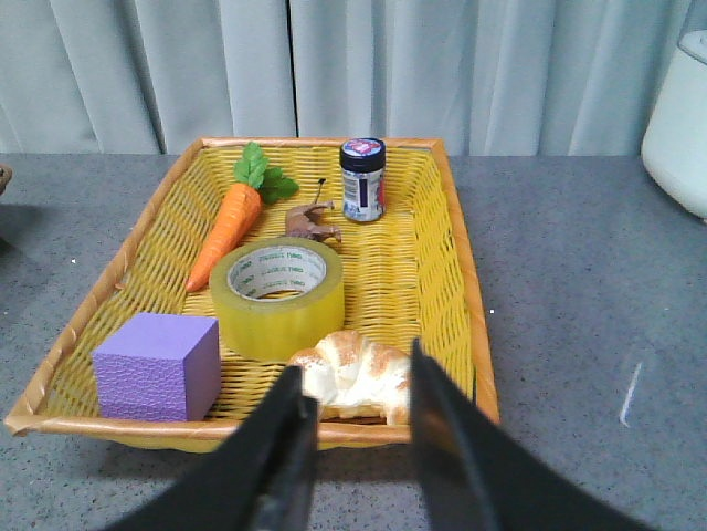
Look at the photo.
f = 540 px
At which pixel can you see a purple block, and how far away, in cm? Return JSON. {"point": [155, 365], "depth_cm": 33.2}
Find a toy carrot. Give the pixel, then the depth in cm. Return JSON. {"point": [230, 227], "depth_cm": 54.1}
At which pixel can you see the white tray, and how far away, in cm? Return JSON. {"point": null, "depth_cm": null}
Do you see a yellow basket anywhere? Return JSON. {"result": true}
